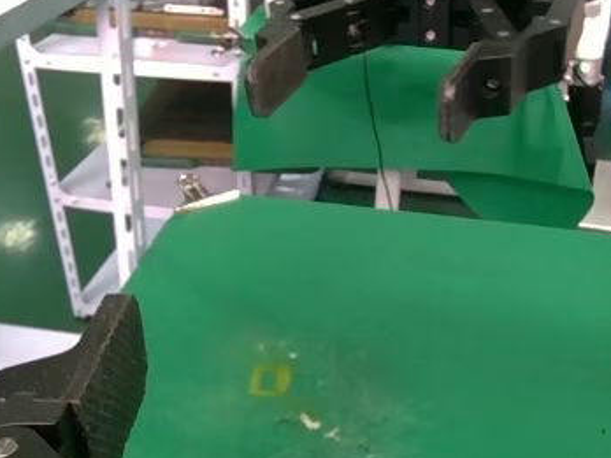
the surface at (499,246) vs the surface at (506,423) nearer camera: surface at (506,423)
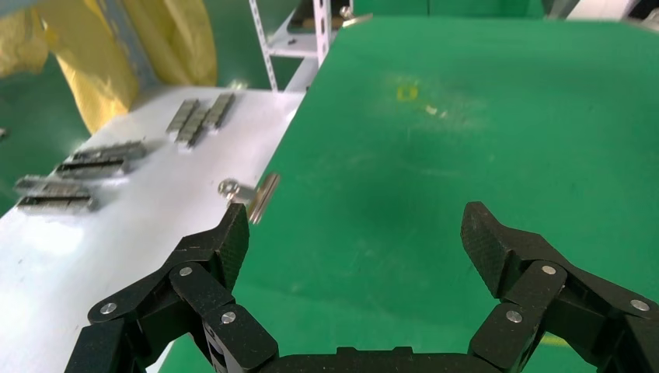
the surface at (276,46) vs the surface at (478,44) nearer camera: surface at (478,44)
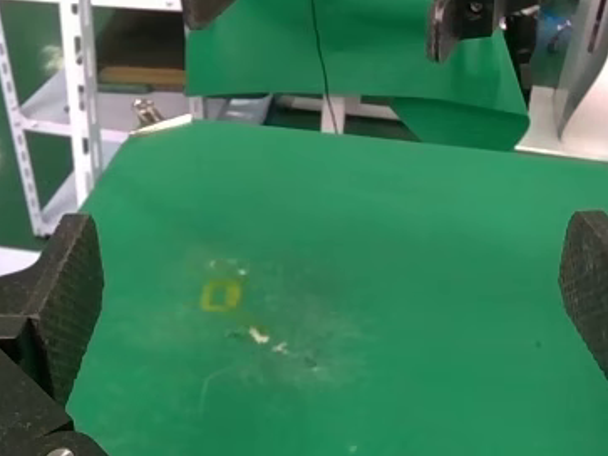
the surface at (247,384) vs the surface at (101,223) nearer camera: surface at (247,384)
